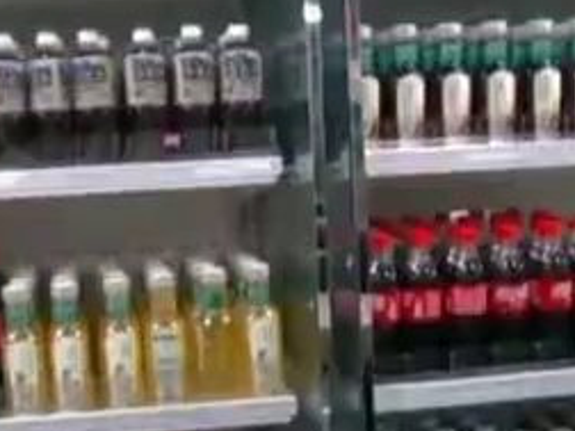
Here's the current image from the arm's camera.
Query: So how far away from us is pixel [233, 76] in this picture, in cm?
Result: 119.3 centimetres.
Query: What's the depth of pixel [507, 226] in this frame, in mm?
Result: 1275 millimetres.
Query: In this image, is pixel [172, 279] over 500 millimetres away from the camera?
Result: Yes.
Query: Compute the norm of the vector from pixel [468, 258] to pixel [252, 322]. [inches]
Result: 14.3 inches.
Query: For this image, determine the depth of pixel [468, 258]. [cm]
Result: 125.4 centimetres.
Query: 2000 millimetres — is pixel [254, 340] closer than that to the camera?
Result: Yes.
